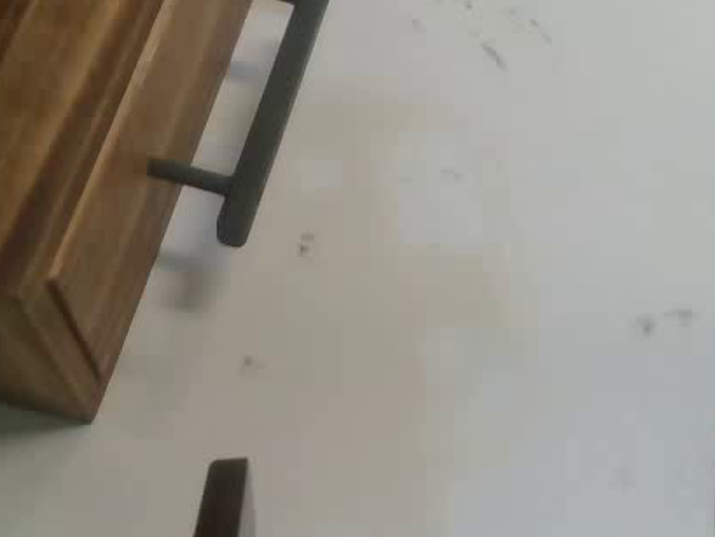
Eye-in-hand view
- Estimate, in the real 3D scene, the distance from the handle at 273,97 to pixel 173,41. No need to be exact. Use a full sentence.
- A straight line from the handle at 273,97 to pixel 173,41 would be 2 inches long.
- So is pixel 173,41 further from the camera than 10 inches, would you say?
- Yes.
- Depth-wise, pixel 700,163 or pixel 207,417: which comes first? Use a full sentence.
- From the camera's viewpoint, the closer of pixel 700,163 and pixel 207,417 is pixel 207,417.
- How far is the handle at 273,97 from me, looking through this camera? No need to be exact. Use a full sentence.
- The handle at 273,97 sits 20 inches from the camera.
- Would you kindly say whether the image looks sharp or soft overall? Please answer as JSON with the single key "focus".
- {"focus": "soft"}
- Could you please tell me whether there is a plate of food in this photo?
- No, there isn't.
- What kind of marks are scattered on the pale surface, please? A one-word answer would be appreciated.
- Smudges
